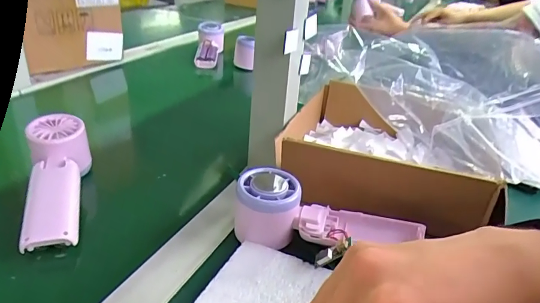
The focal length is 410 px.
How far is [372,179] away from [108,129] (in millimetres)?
596

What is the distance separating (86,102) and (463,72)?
62.9 cm

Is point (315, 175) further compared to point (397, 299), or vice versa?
point (315, 175)

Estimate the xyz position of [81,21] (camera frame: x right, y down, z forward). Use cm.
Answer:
(-32.5, -22.5, 72.3)

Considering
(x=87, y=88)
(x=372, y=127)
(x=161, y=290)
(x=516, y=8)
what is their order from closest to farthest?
(x=161, y=290) → (x=372, y=127) → (x=87, y=88) → (x=516, y=8)

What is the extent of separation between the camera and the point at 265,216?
13.46 inches

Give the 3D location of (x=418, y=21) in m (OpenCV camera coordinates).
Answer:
(0.451, -0.395, 1.264)

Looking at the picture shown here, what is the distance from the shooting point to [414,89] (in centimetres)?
53.7

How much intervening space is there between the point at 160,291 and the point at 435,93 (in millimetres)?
374

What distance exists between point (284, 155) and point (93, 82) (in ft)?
1.717

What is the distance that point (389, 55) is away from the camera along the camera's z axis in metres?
0.498

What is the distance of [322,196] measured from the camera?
41.5 cm

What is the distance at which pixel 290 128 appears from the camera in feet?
1.492

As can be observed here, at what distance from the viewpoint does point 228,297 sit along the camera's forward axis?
11.84 inches

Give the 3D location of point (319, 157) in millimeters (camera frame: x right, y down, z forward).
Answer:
(47, 6, 391)

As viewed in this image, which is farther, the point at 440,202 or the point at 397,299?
the point at 440,202

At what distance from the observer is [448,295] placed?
18.4 centimetres

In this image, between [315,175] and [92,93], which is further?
[92,93]

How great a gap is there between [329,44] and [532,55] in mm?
217

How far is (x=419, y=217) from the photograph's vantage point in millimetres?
391

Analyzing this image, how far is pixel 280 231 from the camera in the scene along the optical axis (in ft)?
1.173

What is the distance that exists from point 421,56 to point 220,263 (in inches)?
13.16

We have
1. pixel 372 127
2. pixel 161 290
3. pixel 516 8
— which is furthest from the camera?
pixel 516 8
